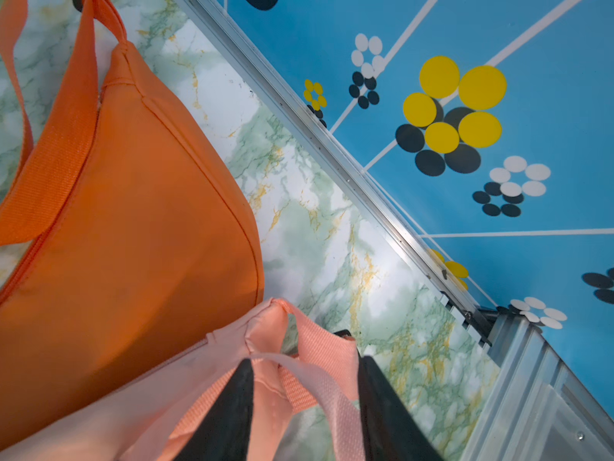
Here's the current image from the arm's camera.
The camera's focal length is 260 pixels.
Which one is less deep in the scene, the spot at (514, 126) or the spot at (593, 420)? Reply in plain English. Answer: Of the spot at (593, 420) and the spot at (514, 126), the one nearer the lens is the spot at (514, 126).
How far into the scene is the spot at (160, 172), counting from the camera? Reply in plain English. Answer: The distance from the camera to the spot at (160, 172) comes out to 6.8 in.
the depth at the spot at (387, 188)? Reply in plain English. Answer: In camera coordinates, the spot at (387, 188) has a depth of 12.3 in.
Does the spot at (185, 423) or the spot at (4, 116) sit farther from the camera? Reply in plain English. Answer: Of the spot at (185, 423) and the spot at (4, 116), the one farther from the camera is the spot at (4, 116).
